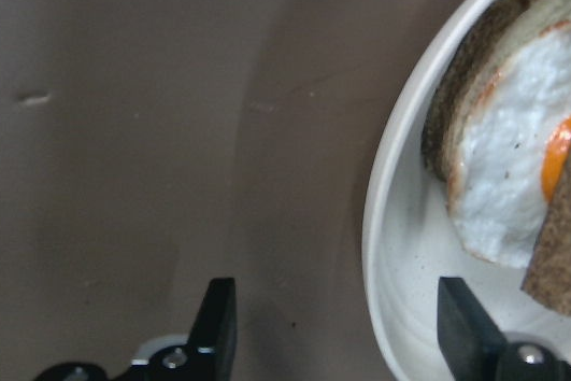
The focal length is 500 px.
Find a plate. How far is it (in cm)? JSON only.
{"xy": [412, 247], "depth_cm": 18.1}
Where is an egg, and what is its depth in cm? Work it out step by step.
Position in the image: (507, 160)
Opposite edges: (474, 254), (558, 22)
Size in the image = √((558 - 474)² + (254 - 22)²) = 247 px
Physical size ≈ 8.1 cm
Distance from the camera = focal length · physical size / size in the image = 500 · 8.1 / 247 = 16.4 cm
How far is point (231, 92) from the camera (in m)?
0.14
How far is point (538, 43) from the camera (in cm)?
15.7
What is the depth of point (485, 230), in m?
0.17
